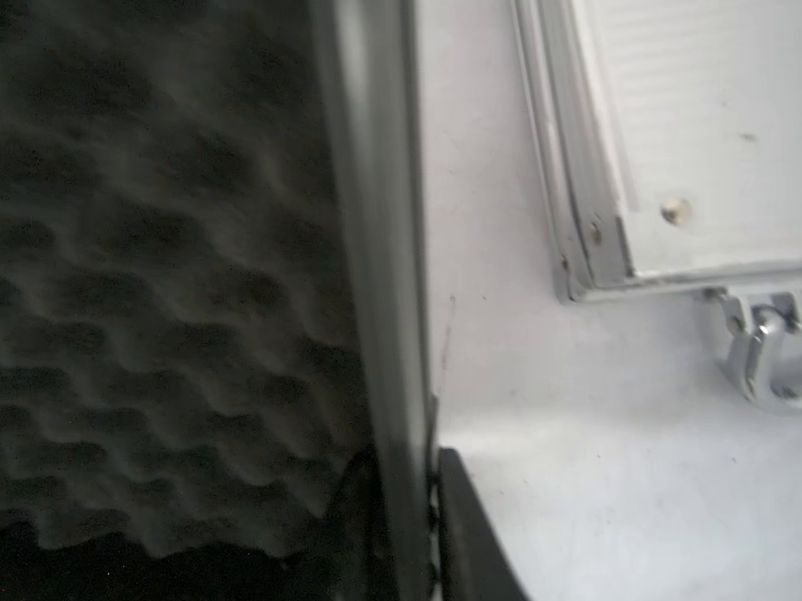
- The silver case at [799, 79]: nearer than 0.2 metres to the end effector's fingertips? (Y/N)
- Y
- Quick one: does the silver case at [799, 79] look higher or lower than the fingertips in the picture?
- higher
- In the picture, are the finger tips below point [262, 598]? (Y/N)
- N
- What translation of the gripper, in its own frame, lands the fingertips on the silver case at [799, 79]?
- right by 0.107 metres; up by 0.078 metres; forward by 0.054 metres
